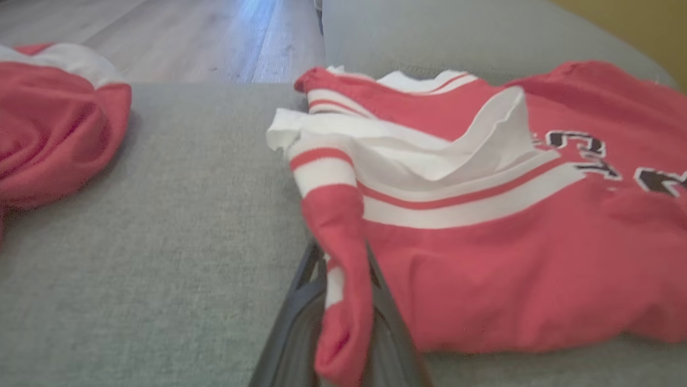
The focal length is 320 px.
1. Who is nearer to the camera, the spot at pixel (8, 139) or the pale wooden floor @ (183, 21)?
the spot at pixel (8, 139)
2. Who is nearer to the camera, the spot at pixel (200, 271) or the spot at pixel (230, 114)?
the spot at pixel (200, 271)
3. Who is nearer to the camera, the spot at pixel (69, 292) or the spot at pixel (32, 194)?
the spot at pixel (69, 292)
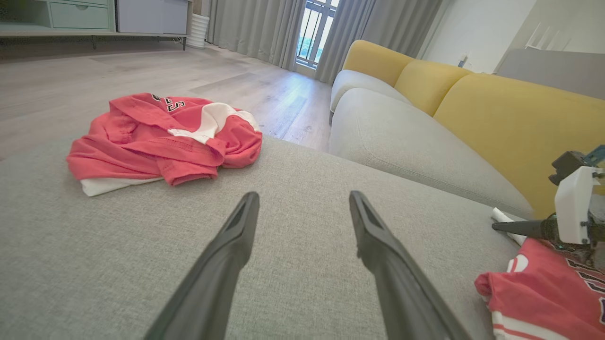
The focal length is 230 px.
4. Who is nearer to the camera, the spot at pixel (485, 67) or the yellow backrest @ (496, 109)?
the yellow backrest @ (496, 109)
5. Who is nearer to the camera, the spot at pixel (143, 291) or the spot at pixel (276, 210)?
the spot at pixel (143, 291)
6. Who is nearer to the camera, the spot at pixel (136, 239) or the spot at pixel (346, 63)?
the spot at pixel (136, 239)
